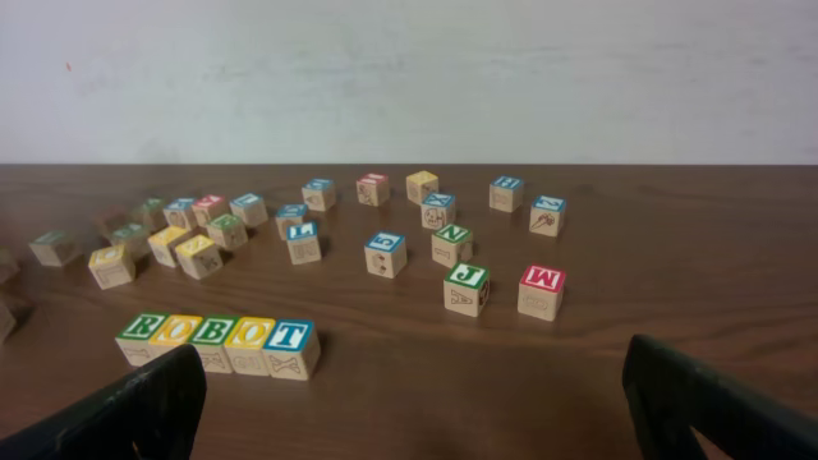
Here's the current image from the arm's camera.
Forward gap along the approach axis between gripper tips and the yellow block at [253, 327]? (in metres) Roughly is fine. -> 0.18m along the approach axis.
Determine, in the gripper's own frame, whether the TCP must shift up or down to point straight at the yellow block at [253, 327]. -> You'd move down.
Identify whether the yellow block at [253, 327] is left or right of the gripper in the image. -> I'm going with left.
